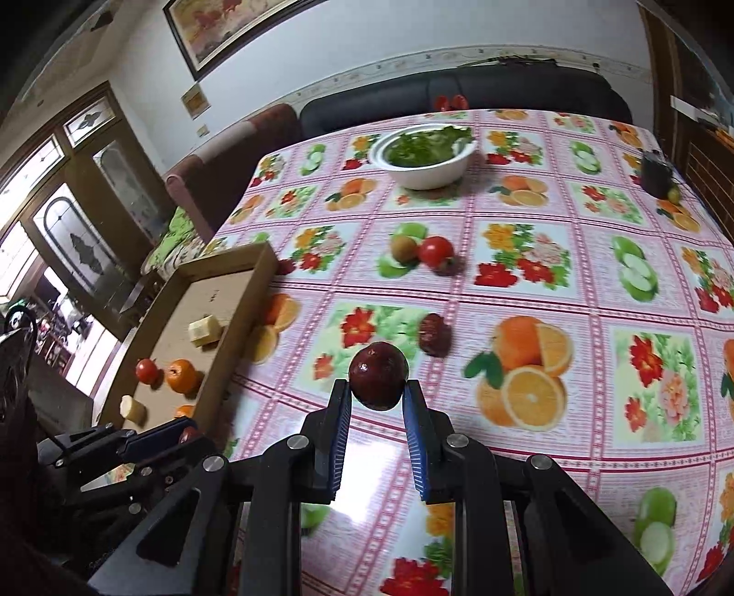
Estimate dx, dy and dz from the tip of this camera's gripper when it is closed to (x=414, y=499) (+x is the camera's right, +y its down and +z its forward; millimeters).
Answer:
(23, 75, 14)

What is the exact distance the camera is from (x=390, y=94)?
112.5 cm

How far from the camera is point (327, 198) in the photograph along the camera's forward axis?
416 mm

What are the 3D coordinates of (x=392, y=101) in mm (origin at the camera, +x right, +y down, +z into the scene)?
(88, -1094, 1139)

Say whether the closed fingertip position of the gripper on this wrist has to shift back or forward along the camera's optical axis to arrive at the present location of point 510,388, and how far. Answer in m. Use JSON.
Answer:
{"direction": "forward", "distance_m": 0.040}

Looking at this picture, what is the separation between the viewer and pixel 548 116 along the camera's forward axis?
13.27 inches

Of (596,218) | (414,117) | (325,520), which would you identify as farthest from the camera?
(414,117)

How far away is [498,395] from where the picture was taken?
17.0 cm

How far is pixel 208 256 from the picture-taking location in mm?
349

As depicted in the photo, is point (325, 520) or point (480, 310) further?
point (480, 310)

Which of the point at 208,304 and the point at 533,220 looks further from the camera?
the point at 208,304

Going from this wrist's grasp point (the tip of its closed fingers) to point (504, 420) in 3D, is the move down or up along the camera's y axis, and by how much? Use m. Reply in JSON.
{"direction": "down", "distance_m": 0.031}

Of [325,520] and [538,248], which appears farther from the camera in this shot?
[538,248]

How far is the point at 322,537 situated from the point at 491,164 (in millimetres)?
466

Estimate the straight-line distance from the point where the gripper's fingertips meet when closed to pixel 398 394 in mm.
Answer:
16

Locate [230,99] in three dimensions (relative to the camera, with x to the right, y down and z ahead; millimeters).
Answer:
(-1130, -1691, 1506)

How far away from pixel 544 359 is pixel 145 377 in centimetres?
40.5

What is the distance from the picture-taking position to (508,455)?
0.143m

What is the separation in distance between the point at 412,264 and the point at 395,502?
0.683ft

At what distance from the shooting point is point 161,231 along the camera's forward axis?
248.9 centimetres

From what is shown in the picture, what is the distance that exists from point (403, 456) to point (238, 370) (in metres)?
0.179

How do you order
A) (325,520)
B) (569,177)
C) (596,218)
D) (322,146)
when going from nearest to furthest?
(325,520)
(596,218)
(569,177)
(322,146)

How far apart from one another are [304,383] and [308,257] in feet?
0.555

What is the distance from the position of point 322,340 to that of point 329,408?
15.2 centimetres

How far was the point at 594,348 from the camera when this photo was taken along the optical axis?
16.1cm

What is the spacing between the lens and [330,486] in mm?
66

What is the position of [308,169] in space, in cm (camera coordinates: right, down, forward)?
(-12.8, -28.3, 48.4)
